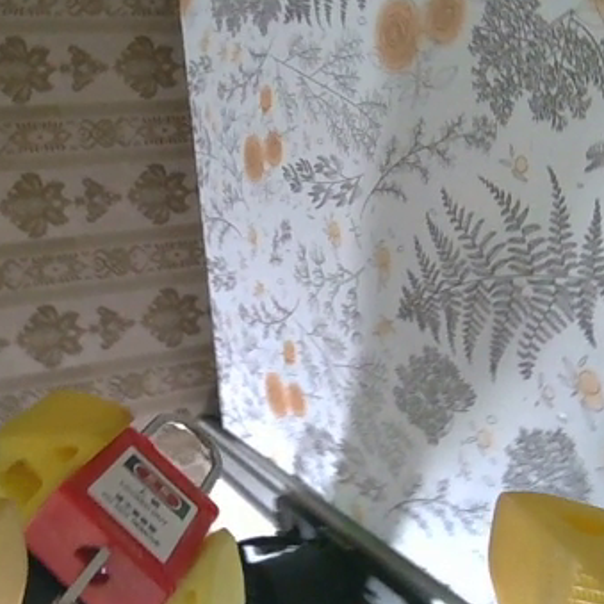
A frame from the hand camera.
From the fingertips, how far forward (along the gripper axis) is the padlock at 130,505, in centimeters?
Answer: 6.8
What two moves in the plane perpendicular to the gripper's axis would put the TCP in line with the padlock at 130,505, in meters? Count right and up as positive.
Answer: (-0.031, -0.061)
